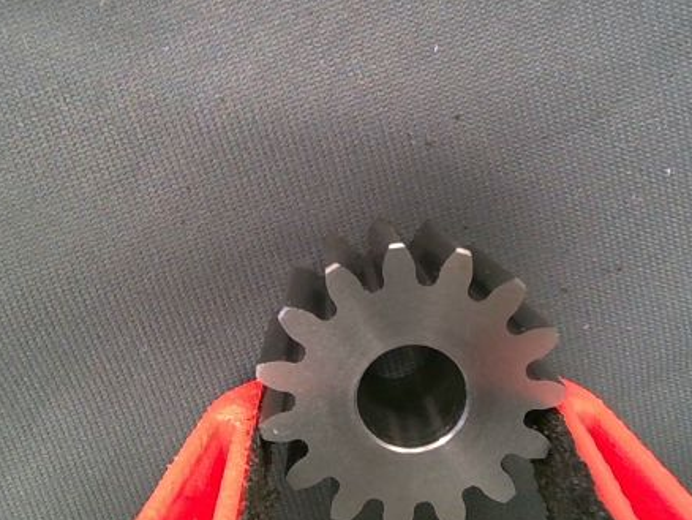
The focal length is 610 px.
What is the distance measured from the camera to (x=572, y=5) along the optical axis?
0.097 metres

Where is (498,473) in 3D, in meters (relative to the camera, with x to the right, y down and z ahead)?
(0.021, 0.029, 0.083)

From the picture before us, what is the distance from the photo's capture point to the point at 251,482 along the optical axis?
7.4 centimetres

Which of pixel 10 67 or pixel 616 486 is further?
pixel 10 67

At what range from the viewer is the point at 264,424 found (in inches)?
3.14

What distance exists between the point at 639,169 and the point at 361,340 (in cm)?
6.0

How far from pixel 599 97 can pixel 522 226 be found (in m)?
0.025

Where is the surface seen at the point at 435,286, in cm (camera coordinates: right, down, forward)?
(1.1, 0.3, 7.7)

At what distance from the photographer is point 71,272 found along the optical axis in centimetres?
9.9

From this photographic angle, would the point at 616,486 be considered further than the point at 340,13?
No

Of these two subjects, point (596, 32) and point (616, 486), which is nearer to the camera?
point (616, 486)

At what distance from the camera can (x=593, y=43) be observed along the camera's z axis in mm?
98

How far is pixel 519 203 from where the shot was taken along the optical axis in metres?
0.102

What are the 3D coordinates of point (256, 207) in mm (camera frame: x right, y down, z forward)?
(-15, -8, 99)

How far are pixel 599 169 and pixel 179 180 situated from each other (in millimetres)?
70

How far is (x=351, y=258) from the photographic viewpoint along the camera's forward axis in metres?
0.085

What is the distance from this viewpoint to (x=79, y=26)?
92 millimetres

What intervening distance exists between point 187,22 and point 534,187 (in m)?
0.062

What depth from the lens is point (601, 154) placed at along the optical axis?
10.2cm

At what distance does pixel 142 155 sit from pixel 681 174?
0.090 meters

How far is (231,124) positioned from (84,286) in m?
0.036
